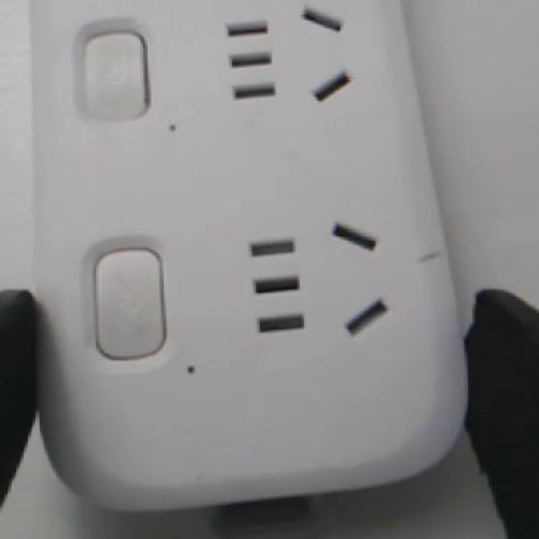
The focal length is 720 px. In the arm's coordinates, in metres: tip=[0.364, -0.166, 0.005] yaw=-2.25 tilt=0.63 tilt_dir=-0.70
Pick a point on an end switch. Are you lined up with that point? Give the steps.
End switch: pixel (130, 299)
Going straight down, the gripper lands at: (260, 372)
Gap right in the image ≈ -0.020 m
Gap up in the image ≈ 0.011 m
Image right, in the arm's axes = (cos(yaw), sin(yaw)) = (cos(-2.25), sin(-2.25)) = (-0.628, -0.778)
Image up, in the arm's axes = (-sin(yaw), cos(yaw)) = (0.778, -0.628)
Move = gap right * image right + gap up * image up = -0.020 * (-0.628, -0.778) + 0.011 * (0.778, -0.628) = (0.021, 0.009) m
New position = tip + move = (0.364, -0.166) + (0.021, 0.009) = (0.385, -0.157) m
Length of the move = sqrt(0.021^2 + 0.009^2) = 0.023 m
Lined up (within 0.02 m)? 0.023 >= 0.02, so no
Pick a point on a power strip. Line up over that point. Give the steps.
Power strip: pixel (253, 418)
Going straight down, the gripper lands at: (260, 372)
Gap right in the image ≈ -0.001 m
Gap up in the image ≈ -0.007 m
Image right, in the arm's axes = (cos(yaw), sin(yaw)) = (cos(-2.25), sin(-2.25)) = (-0.628, -0.778)
Image up, in the arm's axes = (-sin(yaw), cos(yaw)) = (0.778, -0.628)
Move = gap right * image right + gap up * image up = -0.001 * (-0.628, -0.778) + (-0.007) * (0.778, -0.628) = (-0.005, 0.005) m
New position = tip + move = (0.364, -0.166) + (-0.005, 0.005) = (0.359, -0.161) m
Length of the move = sqrt((-0.005)^2 + 0.005^2) = 0.007 m
Lined up before the move (within 0.02 m)? 0.007 < 0.02, so yes
